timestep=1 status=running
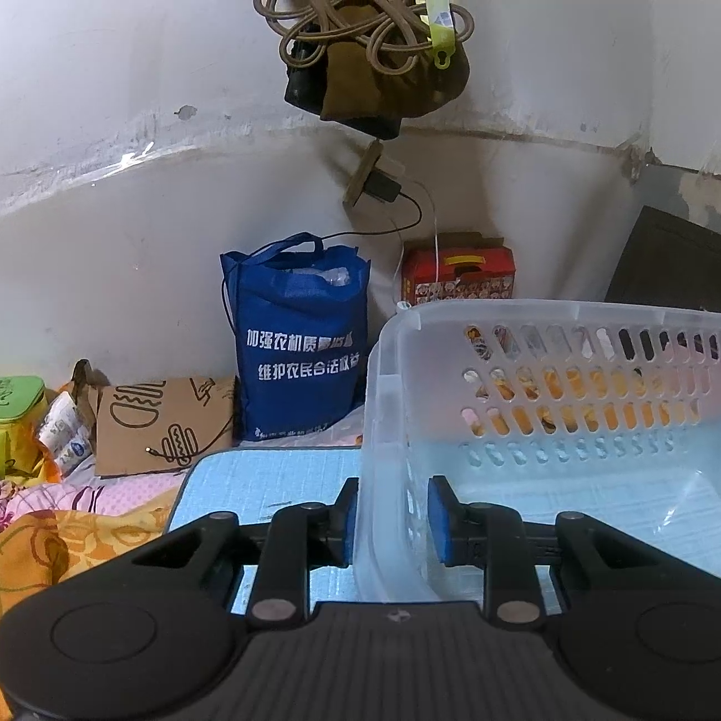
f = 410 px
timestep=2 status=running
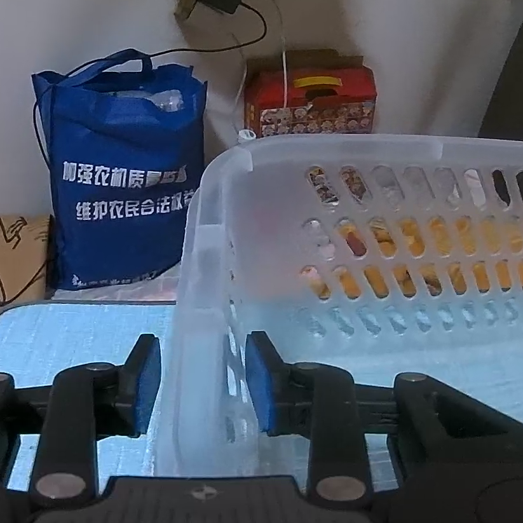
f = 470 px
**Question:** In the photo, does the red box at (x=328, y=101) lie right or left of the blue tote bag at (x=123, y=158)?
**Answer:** right

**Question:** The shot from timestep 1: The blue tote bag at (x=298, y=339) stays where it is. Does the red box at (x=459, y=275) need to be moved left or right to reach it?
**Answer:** left

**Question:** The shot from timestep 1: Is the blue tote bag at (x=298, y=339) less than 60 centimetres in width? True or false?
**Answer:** true

